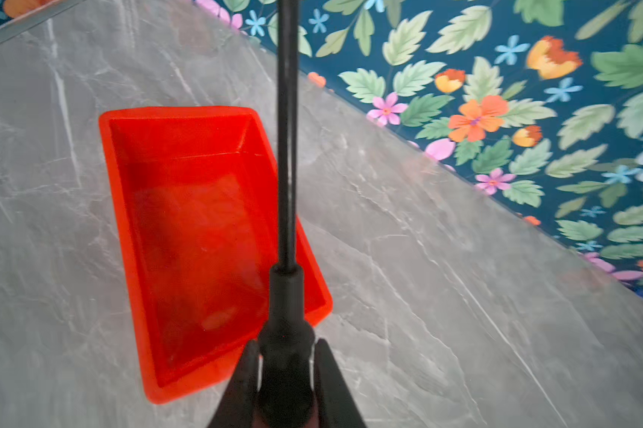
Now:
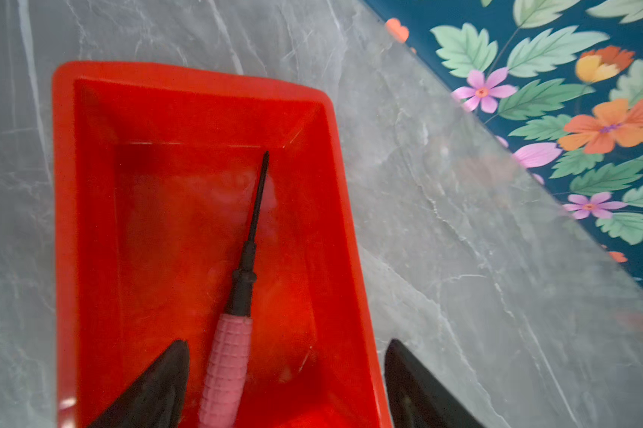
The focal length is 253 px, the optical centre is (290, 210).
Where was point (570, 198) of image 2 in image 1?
[477, 178]
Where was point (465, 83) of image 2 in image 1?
[373, 107]
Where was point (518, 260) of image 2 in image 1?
[436, 224]
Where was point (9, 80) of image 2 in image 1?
[53, 132]
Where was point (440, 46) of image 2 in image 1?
[348, 85]
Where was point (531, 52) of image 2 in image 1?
[405, 79]
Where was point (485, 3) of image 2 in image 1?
[366, 54]
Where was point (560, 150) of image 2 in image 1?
[453, 142]
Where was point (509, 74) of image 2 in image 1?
[398, 96]
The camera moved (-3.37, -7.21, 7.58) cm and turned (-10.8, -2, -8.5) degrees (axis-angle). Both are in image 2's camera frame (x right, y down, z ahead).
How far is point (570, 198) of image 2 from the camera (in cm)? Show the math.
Same point in image 1: (477, 178)
Lens distortion: small
Without the rotation = (477, 178) rotated by (10.8, 2, 8.5) degrees = (504, 157)
Disparity in x = 504 - 570 = -66 px
Pixels from centre = 504 - 290 = 214 px
Depth = (focal length * move right - pixels from centre * move ahead) / disparity = (253 * (-3.37) - 214 * 7.58) / (-66) = (-852.61 - 1622.12) / (-66) = -2474.73 / (-66) = 37.5 cm
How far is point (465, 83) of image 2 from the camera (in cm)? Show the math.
Same point in image 1: (373, 107)
Lens distortion: small, but non-square pixels can throw off triangulation
Depth by eye ≈ 31.4 cm
